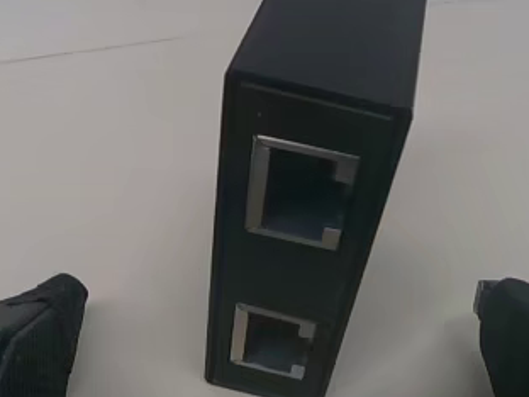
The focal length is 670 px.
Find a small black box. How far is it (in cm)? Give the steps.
Location: (319, 89)
Opposite edges: (221, 141), (392, 177)
Size in the image = √((392 - 221)² + (177 - 141)²) = 175 px
True size ≈ 1.8 cm
Depth = focal length × true size / size in the image = 670 × 1.8 / 175 = 6.9 cm
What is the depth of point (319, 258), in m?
0.078
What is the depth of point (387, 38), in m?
0.072
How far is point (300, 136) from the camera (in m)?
0.069
